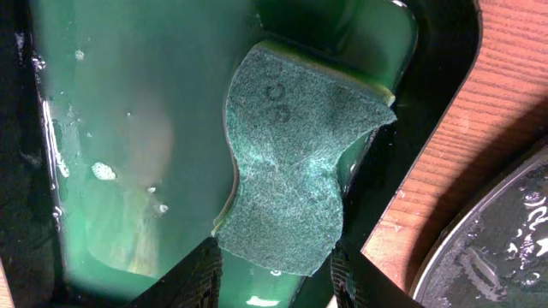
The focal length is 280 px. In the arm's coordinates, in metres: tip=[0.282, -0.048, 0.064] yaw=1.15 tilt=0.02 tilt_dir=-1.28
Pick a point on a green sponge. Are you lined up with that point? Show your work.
Green sponge: at (294, 162)
Going straight down, the gripper lands at: (276, 181)
Gap right in the image ≈ 0.009 m
Gap up in the image ≈ 0.010 m
Image right, in the arm's axes = (cos(yaw), sin(yaw)) = (cos(1.15), sin(1.15)) = (0.408, 0.913)
Image up, in the arm's axes = (-sin(yaw), cos(yaw)) = (-0.913, 0.408)
Move = gap right · image right + gap up · image up = 0.009 · (0.408, 0.913) + 0.010 · (-0.913, 0.408) = (-0.005, 0.012) m
New position = tip + move = (0.282, -0.048) + (-0.005, 0.012) = (0.277, -0.036) m
Distance to move = √((-0.005)² + 0.012²) = 0.013 m
Lined up (within 0.02 m)? 0.013 < 0.02, so yes
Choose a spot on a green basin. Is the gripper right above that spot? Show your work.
Green basin: at (128, 128)
Going straight down, the gripper lands at: (276, 181)
Gap right in the image ≈ -0.084 m
Gap up in the image ≈ 0.014 m
Image right, in the arm's axes = (cos(yaw), sin(yaw)) = (cos(1.15), sin(1.15)) = (0.408, 0.913)
Image up, in the arm's axes = (-sin(yaw), cos(yaw)) = (-0.913, 0.408)
Move = gap right · image right + gap up · image up = -0.084 · (0.408, 0.913) + 0.014 · (-0.913, 0.408) = (-0.047, -0.071) m
New position = tip + move = (0.282, -0.048) + (-0.047, -0.071) = (0.235, -0.119) m
Distance to move = √((-0.047)² + (-0.071)²) = 0.085 m
Lined up (within 0.02 m)? 0.085 ≥ 0.02, so no
